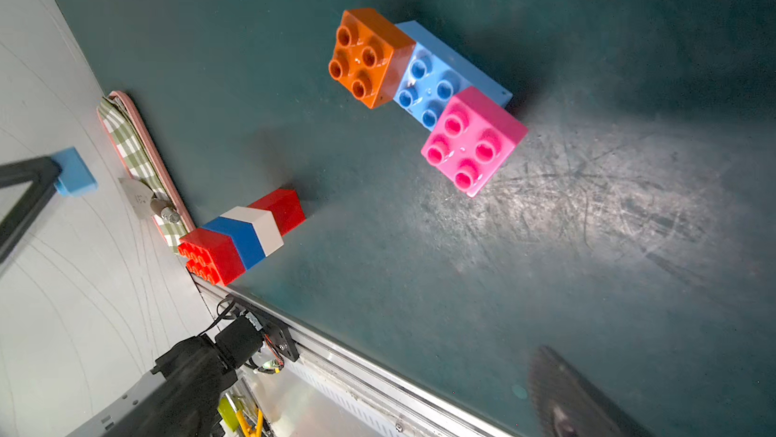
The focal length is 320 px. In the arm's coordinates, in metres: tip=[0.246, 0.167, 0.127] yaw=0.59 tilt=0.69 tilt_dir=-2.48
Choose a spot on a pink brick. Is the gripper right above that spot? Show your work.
Pink brick: at (474, 138)
Going straight down, the gripper lands at: (504, 199)
Error right in the picture ~ -0.008 m
Error up in the picture ~ 0.044 m
Picture right, in the arm's axes = (cos(yaw), sin(yaw)) = (cos(0.59), sin(0.59)) = (0.831, 0.556)
Picture up, in the arm's axes = (-sin(yaw), cos(yaw)) = (-0.556, 0.831)
Move = error right * picture right + error up * picture up = -0.008 * (0.831, 0.556) + 0.044 * (-0.556, 0.831) = (-0.031, 0.032) m
Target = tip + move = (0.246, 0.167) + (-0.031, 0.032) = (0.215, 0.199) m
Distance to move = sqrt((-0.031)**2 + 0.032**2) = 0.045 m
Lined up (within 0.02 m)? 0.045 >= 0.02, so no
